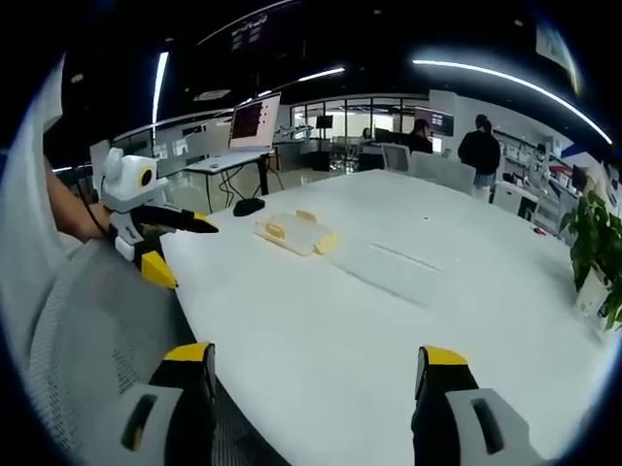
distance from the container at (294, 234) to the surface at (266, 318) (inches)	8.6
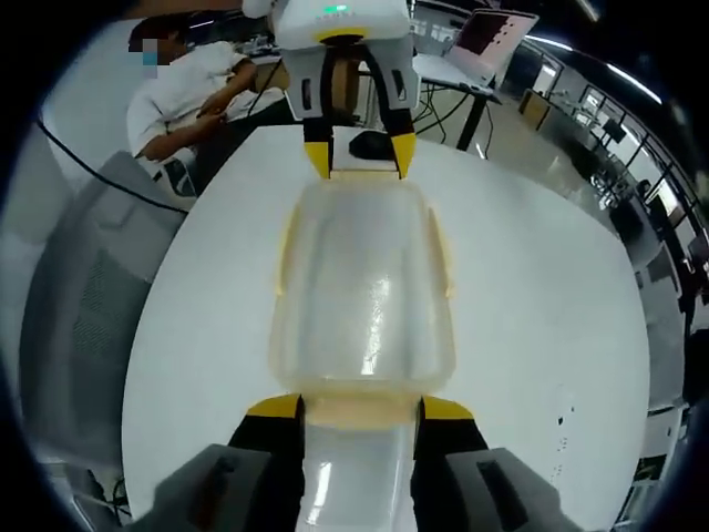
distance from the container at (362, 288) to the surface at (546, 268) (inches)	12.6
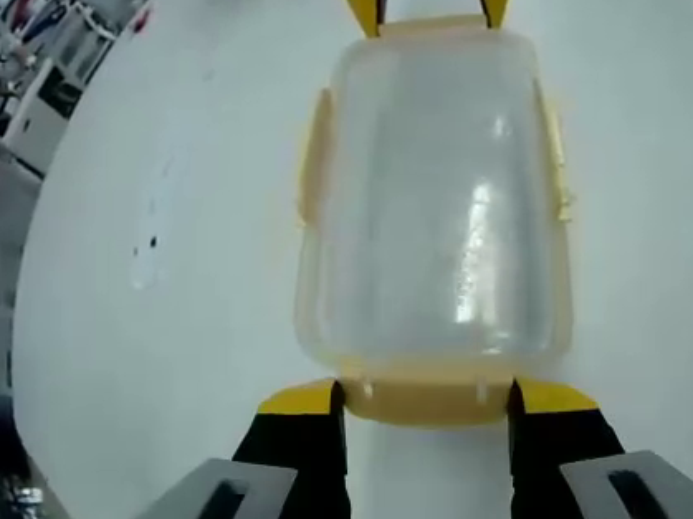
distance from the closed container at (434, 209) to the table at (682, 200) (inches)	7.0
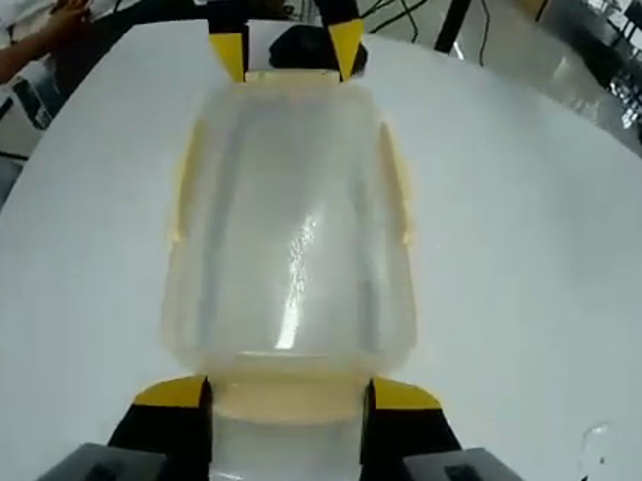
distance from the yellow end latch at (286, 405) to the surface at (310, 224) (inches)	4.3
